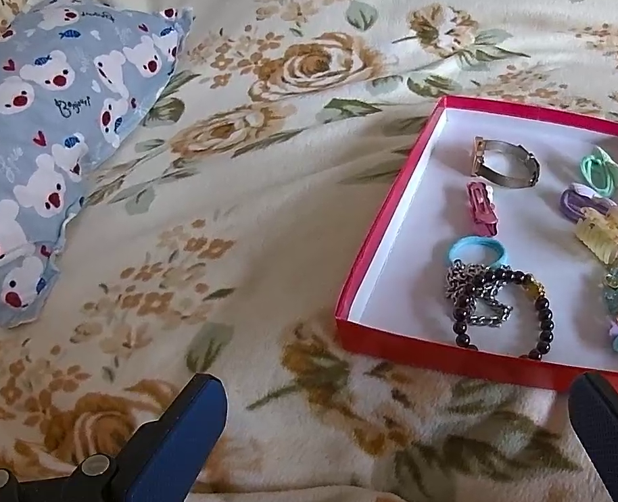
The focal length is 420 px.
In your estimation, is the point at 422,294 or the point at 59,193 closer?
the point at 422,294

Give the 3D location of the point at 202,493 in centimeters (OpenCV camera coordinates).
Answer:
(-7.4, 14.8, 22.6)

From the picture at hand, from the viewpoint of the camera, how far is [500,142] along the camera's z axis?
1.218ft

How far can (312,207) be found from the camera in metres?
0.381

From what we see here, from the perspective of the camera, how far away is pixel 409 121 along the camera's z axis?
1.558 feet

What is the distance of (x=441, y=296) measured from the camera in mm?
265

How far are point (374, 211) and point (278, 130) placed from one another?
24.1cm

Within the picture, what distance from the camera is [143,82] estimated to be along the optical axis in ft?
2.046

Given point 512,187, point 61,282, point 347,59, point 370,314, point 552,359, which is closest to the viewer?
point 552,359

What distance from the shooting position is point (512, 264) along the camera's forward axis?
0.892 ft

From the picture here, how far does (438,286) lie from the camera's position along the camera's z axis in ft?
0.894

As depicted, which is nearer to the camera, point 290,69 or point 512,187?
point 512,187

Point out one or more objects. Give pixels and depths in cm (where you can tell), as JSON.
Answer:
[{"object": "metal bangle", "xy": [506, 162]}, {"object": "red tray", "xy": [383, 226], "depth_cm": 30.2}, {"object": "blue bear-print pillow", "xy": [6, 171]}]

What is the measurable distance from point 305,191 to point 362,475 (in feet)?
0.874

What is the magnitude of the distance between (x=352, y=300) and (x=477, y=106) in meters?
0.288

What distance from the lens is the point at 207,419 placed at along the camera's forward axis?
0.104m

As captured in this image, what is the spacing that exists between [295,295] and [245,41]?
502 millimetres

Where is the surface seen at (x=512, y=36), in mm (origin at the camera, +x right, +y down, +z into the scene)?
(302, -341, 541)
